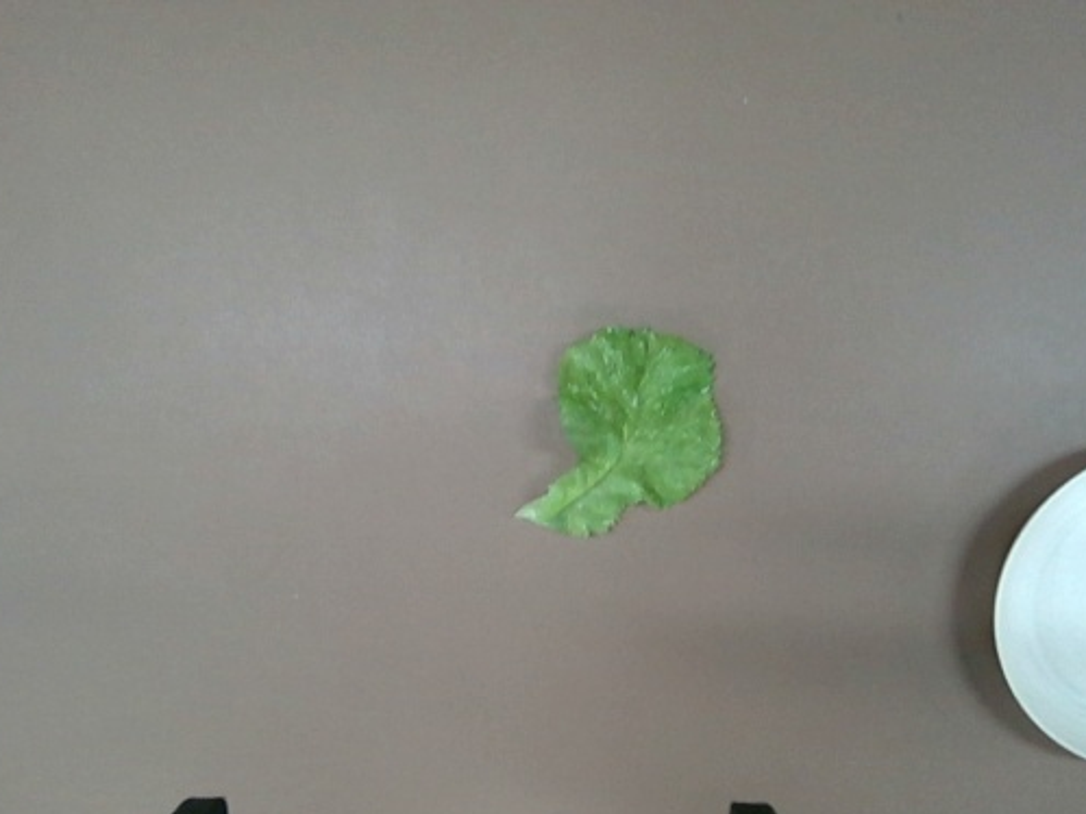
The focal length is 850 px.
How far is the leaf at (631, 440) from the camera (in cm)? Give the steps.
True size ≈ 14.1 cm
Opposite edges: (606, 529), (663, 335)
Size in pixels = √((663 - 606)² + (529 - 335)²) = 202 px
Distance from the camera = focal length · true size / size in pixels = 850 · 14.1 / 202 = 59.3 cm
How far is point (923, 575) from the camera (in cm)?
58.9
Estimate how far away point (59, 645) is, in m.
0.674
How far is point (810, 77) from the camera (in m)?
0.551
